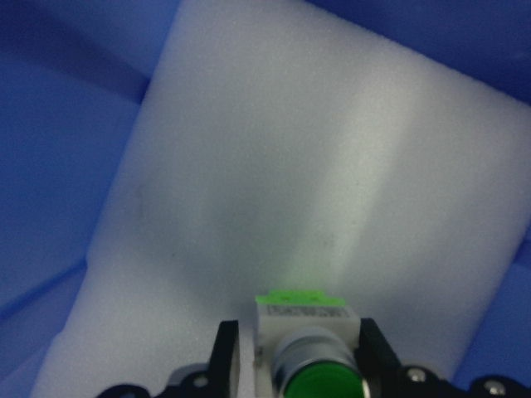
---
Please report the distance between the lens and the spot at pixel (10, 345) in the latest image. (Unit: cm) 13.4 cm.
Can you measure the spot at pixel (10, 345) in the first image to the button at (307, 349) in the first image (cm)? 10.4 cm.
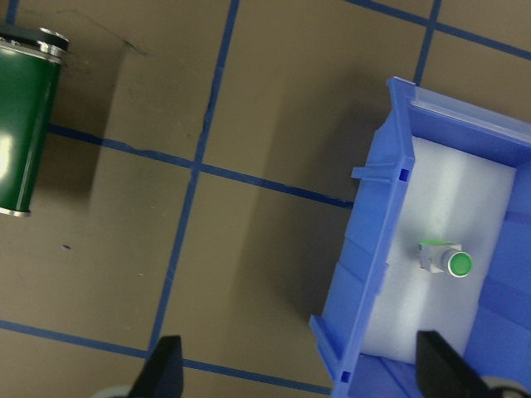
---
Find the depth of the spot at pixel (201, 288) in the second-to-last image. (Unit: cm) 18.1 cm.
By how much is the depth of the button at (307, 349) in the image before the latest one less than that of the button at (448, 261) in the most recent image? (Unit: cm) 29.8 cm.
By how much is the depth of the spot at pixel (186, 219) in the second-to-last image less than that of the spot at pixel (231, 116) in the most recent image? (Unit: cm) 28.2 cm.
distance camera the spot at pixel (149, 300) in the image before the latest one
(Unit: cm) 18.1 cm.
